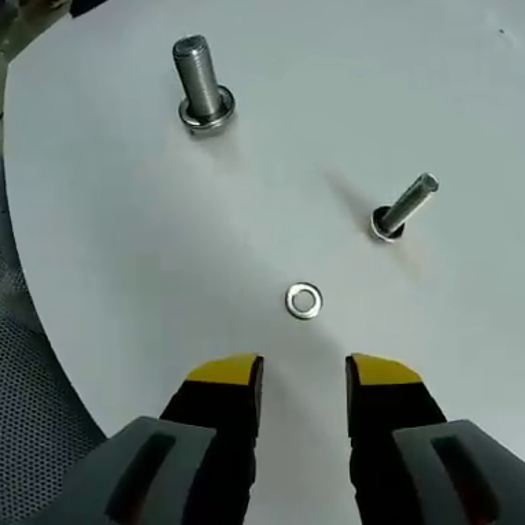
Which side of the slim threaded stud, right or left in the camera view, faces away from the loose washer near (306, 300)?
right
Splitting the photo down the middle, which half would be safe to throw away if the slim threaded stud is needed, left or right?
left
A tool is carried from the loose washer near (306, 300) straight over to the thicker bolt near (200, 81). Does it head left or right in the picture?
left
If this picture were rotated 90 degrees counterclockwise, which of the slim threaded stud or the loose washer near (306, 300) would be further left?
the slim threaded stud
